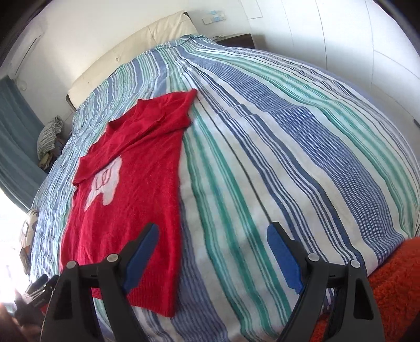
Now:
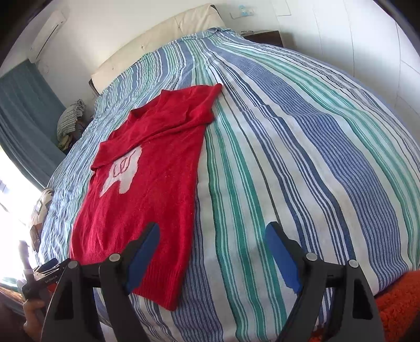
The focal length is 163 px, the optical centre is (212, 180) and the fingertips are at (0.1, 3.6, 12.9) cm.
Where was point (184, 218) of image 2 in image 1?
[170, 221]
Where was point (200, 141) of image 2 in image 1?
[179, 145]
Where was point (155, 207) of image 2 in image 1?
[140, 214]
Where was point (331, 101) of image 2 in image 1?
[304, 94]
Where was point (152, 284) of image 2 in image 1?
[147, 293]
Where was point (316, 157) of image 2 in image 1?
[294, 147]
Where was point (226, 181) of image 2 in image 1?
[208, 180]
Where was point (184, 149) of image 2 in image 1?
[163, 154]
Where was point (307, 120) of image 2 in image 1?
[282, 114]
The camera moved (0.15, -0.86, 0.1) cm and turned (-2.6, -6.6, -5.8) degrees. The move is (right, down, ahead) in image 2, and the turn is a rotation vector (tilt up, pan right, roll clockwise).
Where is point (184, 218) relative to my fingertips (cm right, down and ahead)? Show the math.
Match in image 1: (170, 221)
Lens distortion: too large to triangulate
Estimated depth ~ 16.5 cm
Right of the camera = (x - centre x) * depth / focal length = (184 - 212) * 16.5 / 163 = -2.8 cm
Down from the camera = (y - centre y) * depth / focal length = (218 - 180) * 16.5 / 163 = 3.8 cm
From the fingertips = (right, down, depth) - fingertips = (-2.8, 3.8, 16.5) - (0.1, 3.6, 12.9) = (-2.9, 0.2, 3.6) cm
Between the fingers? no
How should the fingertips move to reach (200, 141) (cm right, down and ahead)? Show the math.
Match in image 1: (179, 145)
Lens distortion: small
With the camera's turn undone = (179, 145) rotated by (2.6, 6.6, 5.8) degrees = (202, 136)
Disparity in y = 136 - 141 = -5 px, too small to triangulate
Estimated depth ~ 24.9 cm
Right of the camera ~ -1.8 cm
Down from the camera ~ -6.2 cm
From the fingertips = (right, down, depth) - fingertips = (-1.8, -6.2, 24.9) - (0.1, 3.6, 12.9) = (-1.9, -9.8, 12.0) cm
Between the fingers? no
